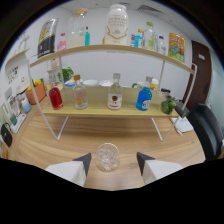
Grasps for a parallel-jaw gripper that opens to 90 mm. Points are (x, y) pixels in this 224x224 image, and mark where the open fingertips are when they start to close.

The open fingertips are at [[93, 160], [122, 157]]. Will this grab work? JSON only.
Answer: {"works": true}

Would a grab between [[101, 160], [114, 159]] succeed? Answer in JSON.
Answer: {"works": false, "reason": "too_narrow"}

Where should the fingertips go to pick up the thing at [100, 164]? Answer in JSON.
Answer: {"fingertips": [[93, 158], [122, 158]]}

